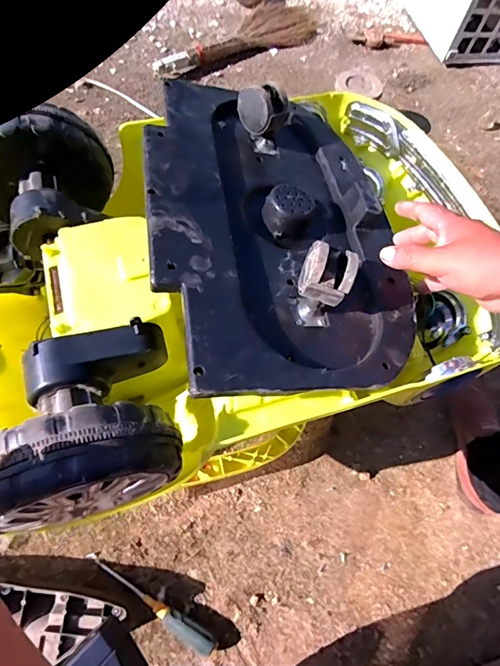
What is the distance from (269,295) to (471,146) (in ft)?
3.66

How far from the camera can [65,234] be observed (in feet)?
1.53

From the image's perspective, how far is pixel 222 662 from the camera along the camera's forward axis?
2.097 ft

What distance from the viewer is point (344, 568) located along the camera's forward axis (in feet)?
2.31

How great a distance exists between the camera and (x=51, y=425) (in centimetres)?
31.0

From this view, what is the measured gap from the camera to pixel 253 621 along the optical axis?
0.66 metres

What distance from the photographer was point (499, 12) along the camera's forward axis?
1.25 metres

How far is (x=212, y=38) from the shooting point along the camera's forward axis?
1.31 m

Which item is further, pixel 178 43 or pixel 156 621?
pixel 178 43

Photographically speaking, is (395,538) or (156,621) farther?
(395,538)

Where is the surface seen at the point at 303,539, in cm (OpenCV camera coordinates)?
(9.2, 35.4, 72.0)

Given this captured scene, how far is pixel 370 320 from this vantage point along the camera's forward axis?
426 mm

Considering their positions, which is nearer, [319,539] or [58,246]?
[58,246]

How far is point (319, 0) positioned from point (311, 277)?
5.157ft

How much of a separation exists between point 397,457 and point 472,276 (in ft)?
1.77

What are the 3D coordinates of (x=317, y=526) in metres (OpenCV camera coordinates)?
(0.117, 0.338, 0.730)

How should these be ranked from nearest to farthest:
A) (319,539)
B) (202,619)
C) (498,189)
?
(202,619) < (319,539) < (498,189)

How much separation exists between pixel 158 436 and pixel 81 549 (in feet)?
1.56

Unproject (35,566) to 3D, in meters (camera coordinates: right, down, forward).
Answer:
(-0.344, 0.373, 0.673)

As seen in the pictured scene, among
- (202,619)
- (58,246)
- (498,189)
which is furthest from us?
(498,189)

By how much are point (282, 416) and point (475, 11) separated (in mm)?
1455

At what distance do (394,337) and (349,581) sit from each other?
0.50 m

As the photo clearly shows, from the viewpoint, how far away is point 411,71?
1.33 metres
